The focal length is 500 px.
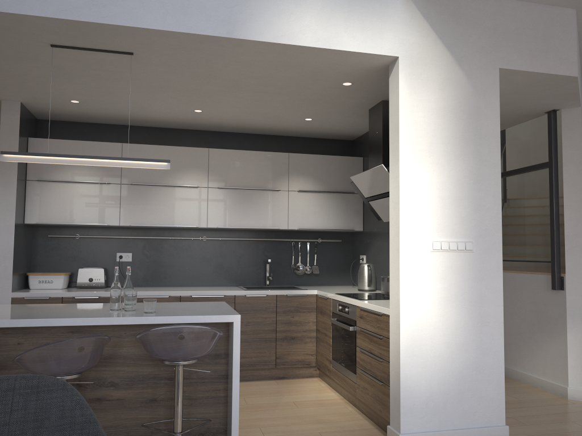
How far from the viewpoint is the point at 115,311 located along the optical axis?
9.89 ft

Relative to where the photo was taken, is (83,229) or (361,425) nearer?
(361,425)

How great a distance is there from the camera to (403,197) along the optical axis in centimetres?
323

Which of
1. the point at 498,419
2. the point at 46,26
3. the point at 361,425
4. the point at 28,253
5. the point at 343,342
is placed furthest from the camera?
the point at 28,253

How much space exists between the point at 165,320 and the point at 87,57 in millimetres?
1846

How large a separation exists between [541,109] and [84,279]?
14.7 feet

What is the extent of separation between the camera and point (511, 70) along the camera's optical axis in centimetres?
352

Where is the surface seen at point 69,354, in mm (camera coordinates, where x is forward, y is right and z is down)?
(2498, -1097, 677)

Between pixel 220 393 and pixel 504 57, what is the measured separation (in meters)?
2.93

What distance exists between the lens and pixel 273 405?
3999 mm

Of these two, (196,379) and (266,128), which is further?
(266,128)

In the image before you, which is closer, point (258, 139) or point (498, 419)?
point (498, 419)

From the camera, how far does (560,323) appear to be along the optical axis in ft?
14.4

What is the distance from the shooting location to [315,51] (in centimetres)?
322

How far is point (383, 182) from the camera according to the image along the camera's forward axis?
4150 millimetres

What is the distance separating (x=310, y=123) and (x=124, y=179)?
6.19 ft

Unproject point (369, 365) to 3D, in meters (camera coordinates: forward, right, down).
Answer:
(3.62, 0.56, 1.06)

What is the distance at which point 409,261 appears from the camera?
3.21m

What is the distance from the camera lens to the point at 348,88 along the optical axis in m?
3.95

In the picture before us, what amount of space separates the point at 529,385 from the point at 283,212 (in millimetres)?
2848

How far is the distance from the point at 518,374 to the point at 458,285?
7.21 feet

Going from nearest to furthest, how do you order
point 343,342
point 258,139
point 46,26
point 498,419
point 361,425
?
point 46,26 < point 498,419 < point 361,425 < point 343,342 < point 258,139

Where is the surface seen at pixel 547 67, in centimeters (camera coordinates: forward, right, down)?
(357, 182, -107)
